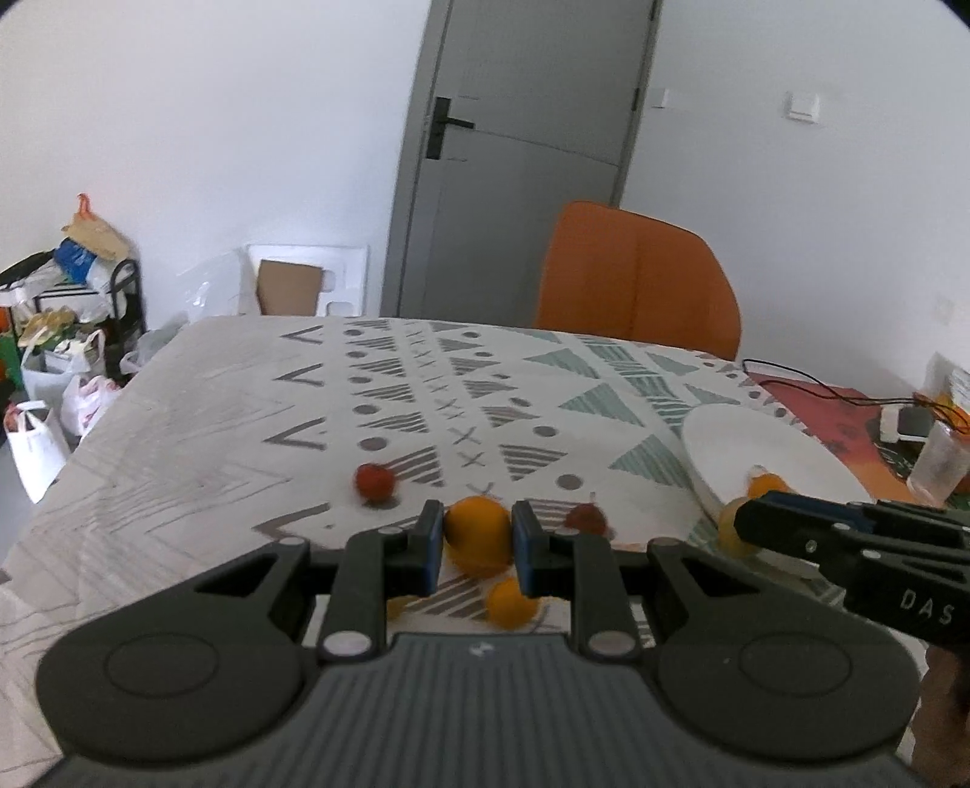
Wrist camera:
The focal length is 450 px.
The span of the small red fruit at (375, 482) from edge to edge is 2.3 cm.
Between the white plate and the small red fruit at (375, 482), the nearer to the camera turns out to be the small red fruit.
